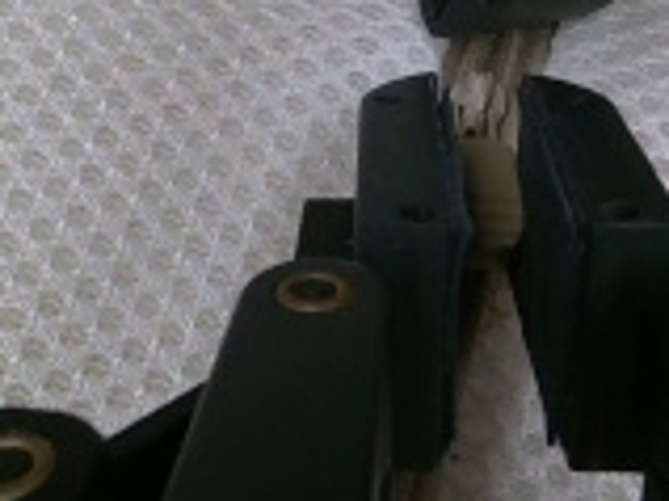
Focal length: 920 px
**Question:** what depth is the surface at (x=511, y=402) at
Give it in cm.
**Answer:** 11.1

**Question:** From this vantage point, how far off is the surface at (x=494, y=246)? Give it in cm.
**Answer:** 9.1

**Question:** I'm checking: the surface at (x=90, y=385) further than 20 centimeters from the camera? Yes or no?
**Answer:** No.

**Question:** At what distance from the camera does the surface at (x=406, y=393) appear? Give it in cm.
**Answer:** 7.0

